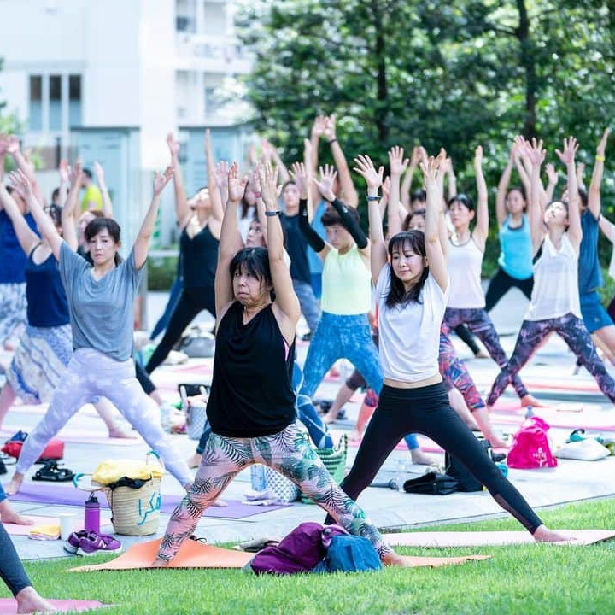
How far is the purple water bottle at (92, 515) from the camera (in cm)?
836.7
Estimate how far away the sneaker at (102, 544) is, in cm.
809.4
